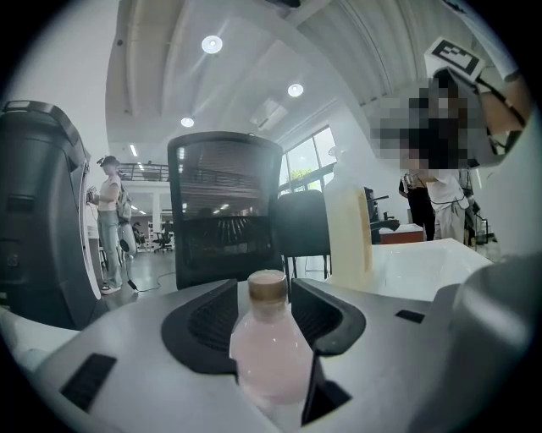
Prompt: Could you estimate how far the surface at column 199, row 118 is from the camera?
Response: ~4232mm

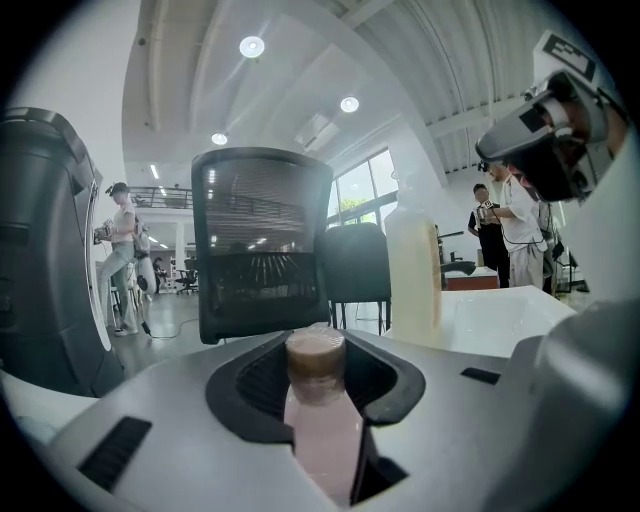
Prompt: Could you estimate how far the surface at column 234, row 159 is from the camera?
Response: ~373mm

